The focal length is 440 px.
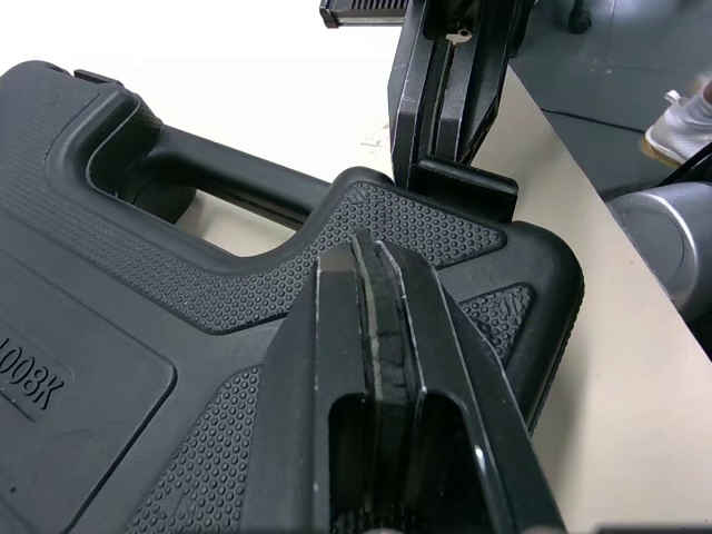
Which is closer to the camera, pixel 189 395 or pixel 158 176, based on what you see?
pixel 189 395

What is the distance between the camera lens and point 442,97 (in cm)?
12.5

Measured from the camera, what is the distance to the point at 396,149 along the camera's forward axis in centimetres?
12.9

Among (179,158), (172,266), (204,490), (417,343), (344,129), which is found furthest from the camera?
(344,129)

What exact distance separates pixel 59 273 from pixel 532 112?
0.201 meters

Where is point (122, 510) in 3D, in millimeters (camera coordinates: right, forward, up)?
(-46, 87, -49)

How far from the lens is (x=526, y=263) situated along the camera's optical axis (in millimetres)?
100

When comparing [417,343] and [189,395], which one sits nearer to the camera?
[417,343]

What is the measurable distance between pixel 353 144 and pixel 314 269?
14.7 centimetres

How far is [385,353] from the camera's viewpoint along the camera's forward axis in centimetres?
6.1

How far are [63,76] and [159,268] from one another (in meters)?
0.119

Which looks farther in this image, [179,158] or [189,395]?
[179,158]

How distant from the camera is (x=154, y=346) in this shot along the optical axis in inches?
4.20

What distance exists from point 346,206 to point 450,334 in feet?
0.223

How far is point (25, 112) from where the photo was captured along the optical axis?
0.556ft

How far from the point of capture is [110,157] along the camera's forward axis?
160 millimetres

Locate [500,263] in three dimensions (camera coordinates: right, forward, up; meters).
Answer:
(0.033, 0.101, 0.001)

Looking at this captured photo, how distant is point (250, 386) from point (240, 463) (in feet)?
0.052

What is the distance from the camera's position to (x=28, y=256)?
13.1 cm

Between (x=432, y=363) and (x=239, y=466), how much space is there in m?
0.050

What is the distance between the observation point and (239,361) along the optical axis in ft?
0.327

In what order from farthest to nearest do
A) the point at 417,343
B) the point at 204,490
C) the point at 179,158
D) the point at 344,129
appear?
the point at 344,129 > the point at 179,158 > the point at 204,490 > the point at 417,343

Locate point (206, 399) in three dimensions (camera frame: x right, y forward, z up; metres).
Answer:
(-0.032, 0.096, -0.029)
